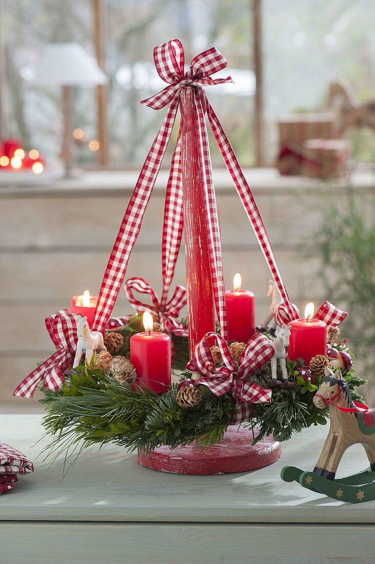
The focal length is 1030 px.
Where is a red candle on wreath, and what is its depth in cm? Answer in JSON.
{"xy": [151, 358], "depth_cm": 133.9}
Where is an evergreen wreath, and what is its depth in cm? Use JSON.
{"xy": [164, 415], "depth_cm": 128.8}
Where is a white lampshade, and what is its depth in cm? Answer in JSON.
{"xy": [67, 67], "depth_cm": 316.7}
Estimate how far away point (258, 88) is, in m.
3.654
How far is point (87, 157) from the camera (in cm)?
377.3
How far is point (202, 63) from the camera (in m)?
1.337
